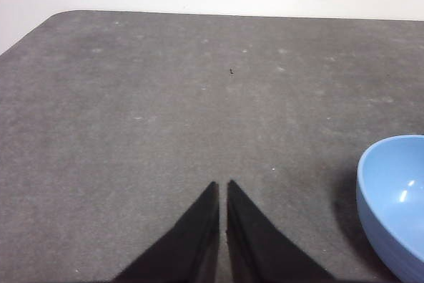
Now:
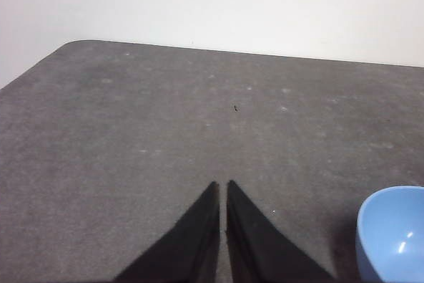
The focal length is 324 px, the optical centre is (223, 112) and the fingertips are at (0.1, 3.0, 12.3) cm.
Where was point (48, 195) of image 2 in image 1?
[43, 165]
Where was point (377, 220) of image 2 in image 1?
[377, 170]
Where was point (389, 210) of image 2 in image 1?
[389, 160]
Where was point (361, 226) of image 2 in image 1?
[361, 179]
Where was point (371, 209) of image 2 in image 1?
[370, 160]
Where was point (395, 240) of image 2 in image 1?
[396, 189]
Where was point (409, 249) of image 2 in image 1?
[410, 197]
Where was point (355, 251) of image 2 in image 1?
[356, 203]
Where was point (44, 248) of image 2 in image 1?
[43, 217]
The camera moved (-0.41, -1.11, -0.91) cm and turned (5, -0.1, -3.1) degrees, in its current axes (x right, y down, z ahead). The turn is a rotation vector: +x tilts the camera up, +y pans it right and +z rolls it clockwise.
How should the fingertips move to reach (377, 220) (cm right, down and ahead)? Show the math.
Match in image 1: (377, 170)
Lens distortion: small, but the shift is too small to rely on once the turn is undone
Depth ≈ 25.6 cm
Right of the camera ≈ 12.0 cm
Down from the camera ≈ 8.4 cm
Offset = (right, down, depth) - fingertips = (12.0, 8.4, 25.6) - (0.1, 3.0, 12.3) = (11.9, 5.4, 13.3) cm
Between the fingers? no
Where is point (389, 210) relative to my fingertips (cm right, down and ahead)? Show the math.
Match in image 1: (389, 160)
Lens distortion: small
Without the rotation = (389, 160) rotated by (-5, 0.1, 3.1) degrees = (389, 199)
Parallax in y = 199 - 210 = -11 px
Pixels from centre = 199 - 112 = 87 px
Depth = (focal length × move down - pixels from centre × move ahead) / parallax = (324 × (-1.11) - 87 × (-0.91)) / (-11) = (-359.64 - (-79.17)) / (-11) = -280.47 / (-11) = 25.5 cm
Right of the camera ≈ 12.9 cm
Down from the camera ≈ 7.7 cm
Offset = (right, down, depth) - fingertips = (12.9, 7.7, 25.5) - (0.1, 3.0, 12.3) = (12.8, 4.7, 13.2) cm
Between the fingers? no
